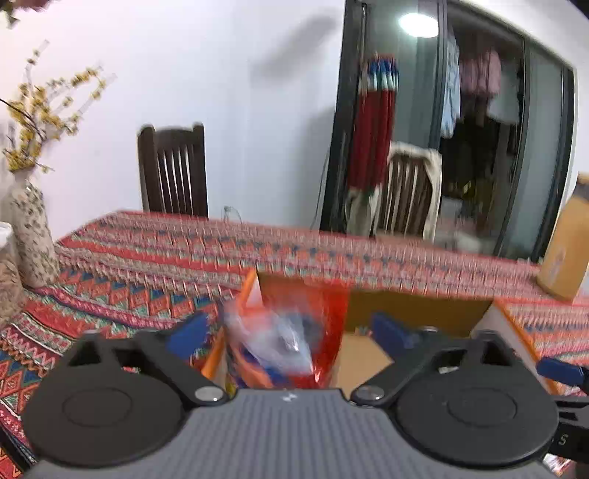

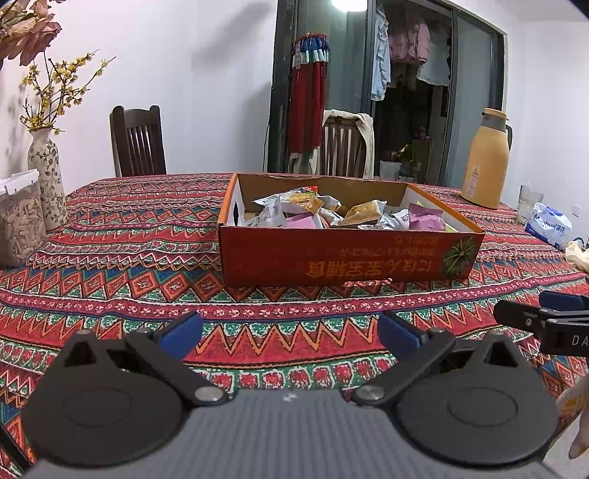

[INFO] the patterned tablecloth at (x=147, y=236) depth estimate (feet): 1.2
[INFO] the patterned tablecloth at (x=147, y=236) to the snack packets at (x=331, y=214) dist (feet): 0.9
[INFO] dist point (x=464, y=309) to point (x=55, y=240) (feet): 2.0
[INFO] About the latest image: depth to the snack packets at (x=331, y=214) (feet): 1.3
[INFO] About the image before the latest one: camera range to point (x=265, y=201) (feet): 6.3
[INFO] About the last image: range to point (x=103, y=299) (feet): 0.8
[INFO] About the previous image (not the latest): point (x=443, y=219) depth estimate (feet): 10.7
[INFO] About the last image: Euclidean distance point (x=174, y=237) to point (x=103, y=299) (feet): 0.5
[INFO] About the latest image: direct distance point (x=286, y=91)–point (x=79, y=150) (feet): 4.6
